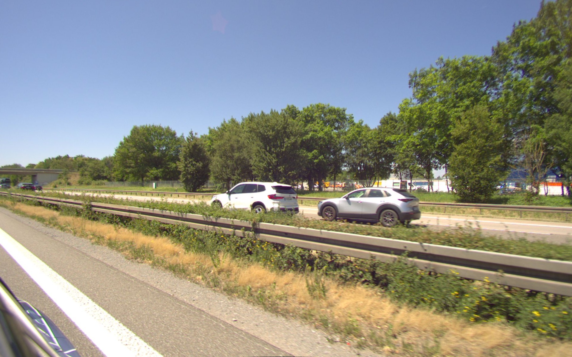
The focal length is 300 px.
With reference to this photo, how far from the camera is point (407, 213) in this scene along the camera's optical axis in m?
10.8

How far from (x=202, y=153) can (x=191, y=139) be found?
2.78m

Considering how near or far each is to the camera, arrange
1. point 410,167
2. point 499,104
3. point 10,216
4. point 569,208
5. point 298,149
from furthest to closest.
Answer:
1. point 410,167
2. point 298,149
3. point 499,104
4. point 569,208
5. point 10,216

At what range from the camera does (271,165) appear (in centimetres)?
3449

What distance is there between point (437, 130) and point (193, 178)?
3343 centimetres

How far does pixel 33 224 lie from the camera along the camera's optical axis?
36.2 feet

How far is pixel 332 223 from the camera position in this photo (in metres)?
9.42

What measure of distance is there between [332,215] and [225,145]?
33.2m

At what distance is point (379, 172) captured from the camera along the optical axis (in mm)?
49815

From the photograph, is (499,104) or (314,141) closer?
(499,104)

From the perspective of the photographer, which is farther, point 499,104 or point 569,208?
point 499,104

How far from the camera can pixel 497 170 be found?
2183 centimetres

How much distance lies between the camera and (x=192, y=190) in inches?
1798

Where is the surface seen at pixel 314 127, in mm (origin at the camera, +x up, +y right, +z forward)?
(6885, 4662, 42207)

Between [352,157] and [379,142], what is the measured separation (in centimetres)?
734

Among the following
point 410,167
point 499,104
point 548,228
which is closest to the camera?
point 548,228

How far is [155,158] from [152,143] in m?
3.94

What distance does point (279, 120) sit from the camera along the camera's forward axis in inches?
1390

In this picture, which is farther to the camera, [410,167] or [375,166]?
[375,166]

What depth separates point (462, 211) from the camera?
31.6 feet

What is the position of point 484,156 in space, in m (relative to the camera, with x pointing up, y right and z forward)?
(1.44, 14.70, 21.50)

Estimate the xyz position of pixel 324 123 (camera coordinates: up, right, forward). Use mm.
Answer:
(7920, 6552, 44915)

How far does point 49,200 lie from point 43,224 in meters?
4.98
